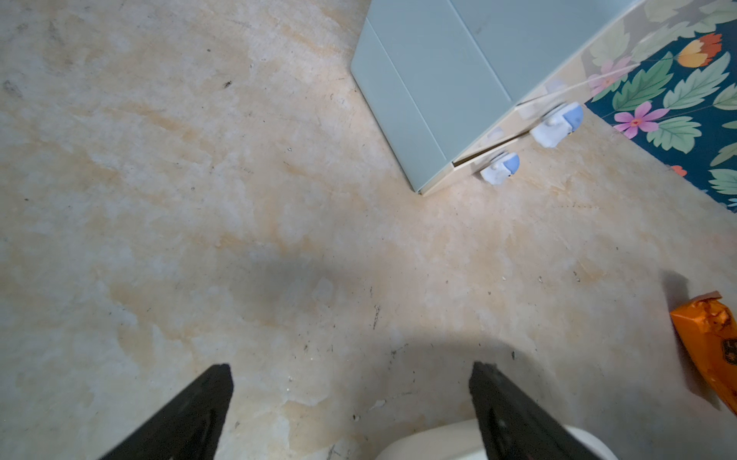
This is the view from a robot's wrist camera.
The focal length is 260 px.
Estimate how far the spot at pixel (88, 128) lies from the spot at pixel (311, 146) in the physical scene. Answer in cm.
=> 14.8
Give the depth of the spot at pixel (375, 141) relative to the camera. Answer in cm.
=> 23.7
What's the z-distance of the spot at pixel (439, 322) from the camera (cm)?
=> 20.5
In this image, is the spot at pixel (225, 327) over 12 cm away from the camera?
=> Yes.
